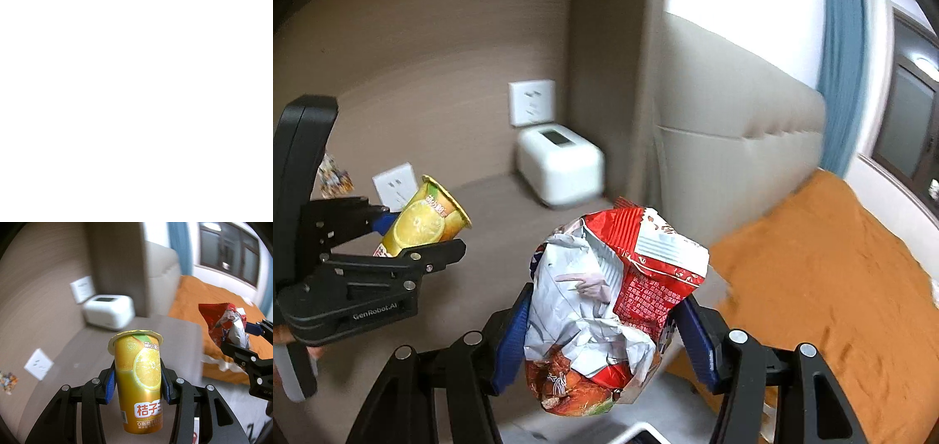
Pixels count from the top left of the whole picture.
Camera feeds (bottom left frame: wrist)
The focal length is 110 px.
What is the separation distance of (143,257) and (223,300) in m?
1.488

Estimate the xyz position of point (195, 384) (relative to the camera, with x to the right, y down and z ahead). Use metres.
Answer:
(0.138, 0.115, 0.201)

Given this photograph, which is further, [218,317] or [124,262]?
[124,262]

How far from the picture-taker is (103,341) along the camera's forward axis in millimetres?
333

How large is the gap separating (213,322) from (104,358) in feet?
0.897

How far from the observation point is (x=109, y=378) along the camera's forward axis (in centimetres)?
7.8

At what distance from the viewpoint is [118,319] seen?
0.324 m

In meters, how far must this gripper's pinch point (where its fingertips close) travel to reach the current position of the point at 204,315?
0.128

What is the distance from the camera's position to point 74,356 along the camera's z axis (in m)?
0.296

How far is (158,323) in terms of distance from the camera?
14.53 inches

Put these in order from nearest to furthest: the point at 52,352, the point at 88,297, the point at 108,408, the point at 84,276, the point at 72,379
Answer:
the point at 108,408 < the point at 72,379 < the point at 52,352 < the point at 84,276 < the point at 88,297

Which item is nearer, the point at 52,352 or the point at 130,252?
the point at 130,252

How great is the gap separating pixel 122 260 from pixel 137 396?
35.6 centimetres

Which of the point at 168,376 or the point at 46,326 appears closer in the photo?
the point at 168,376

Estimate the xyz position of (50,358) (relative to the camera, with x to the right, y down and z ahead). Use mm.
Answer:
(-301, 79, 270)

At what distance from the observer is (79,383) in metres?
0.230

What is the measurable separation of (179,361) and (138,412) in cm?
22.0

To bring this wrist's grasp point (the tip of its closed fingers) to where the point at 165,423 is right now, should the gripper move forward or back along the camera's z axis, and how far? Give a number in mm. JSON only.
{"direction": "forward", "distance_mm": 22}

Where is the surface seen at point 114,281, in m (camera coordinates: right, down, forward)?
(-0.081, -0.201, 0.341)

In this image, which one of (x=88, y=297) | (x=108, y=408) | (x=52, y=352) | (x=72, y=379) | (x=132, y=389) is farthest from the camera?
(x=88, y=297)

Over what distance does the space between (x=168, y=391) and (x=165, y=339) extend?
25.5cm

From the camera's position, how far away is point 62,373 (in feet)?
0.819

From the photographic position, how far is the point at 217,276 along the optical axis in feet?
4.733

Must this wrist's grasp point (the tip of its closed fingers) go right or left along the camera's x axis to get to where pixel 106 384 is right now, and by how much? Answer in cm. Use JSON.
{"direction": "left", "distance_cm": 2.3}

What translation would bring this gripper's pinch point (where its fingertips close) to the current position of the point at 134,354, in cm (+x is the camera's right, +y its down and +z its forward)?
(-0.1, -2.1, -4.8)

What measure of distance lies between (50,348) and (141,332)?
349mm

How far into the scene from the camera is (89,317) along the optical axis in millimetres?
367
